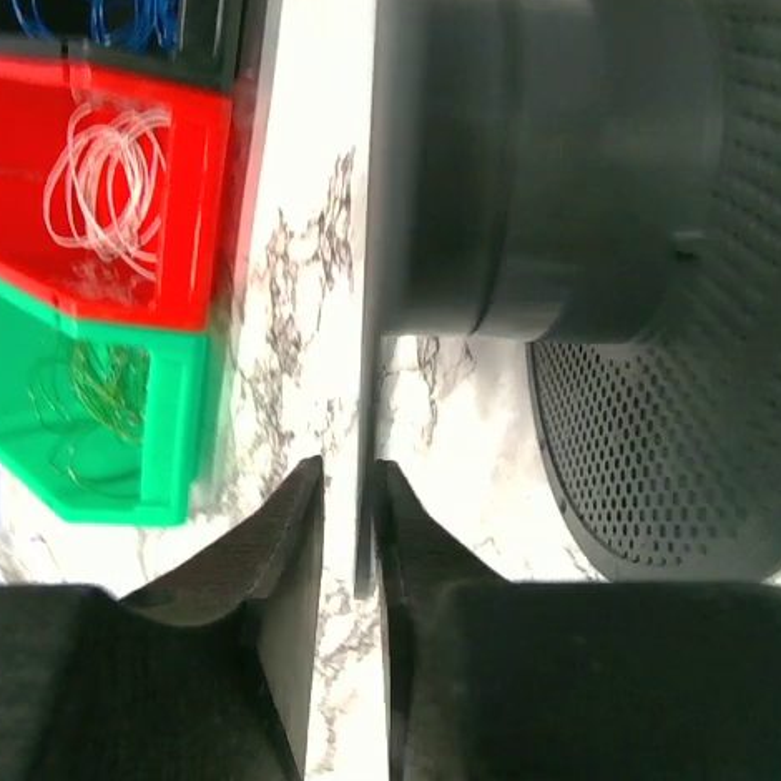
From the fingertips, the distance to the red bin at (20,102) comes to 37.9 cm.
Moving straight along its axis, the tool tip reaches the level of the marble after 9.6 cm.
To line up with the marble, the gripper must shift right.
